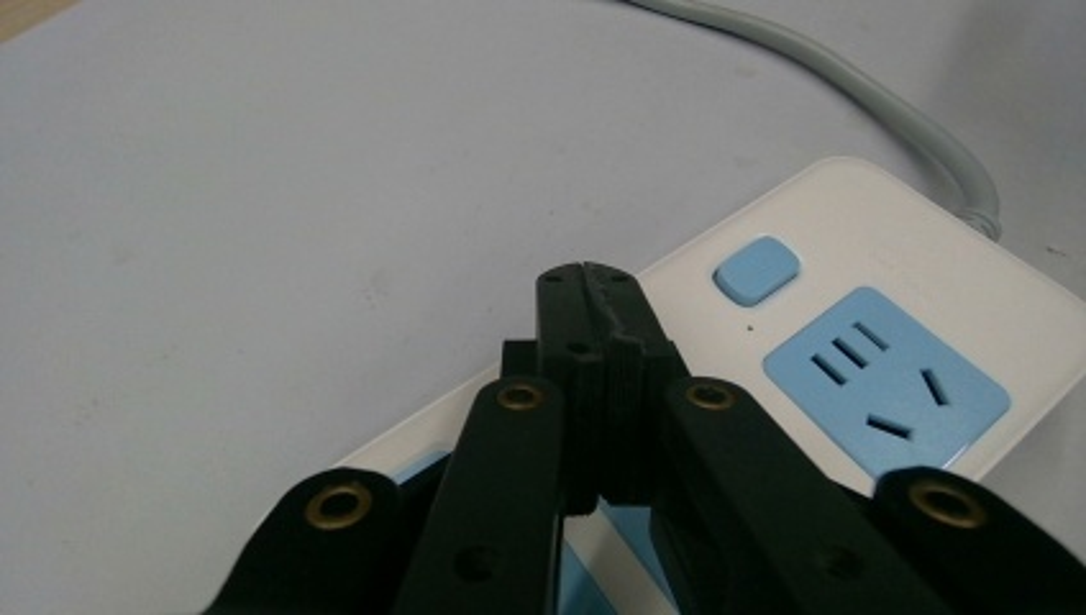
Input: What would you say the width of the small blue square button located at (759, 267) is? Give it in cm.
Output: It measures about 1.2 cm.
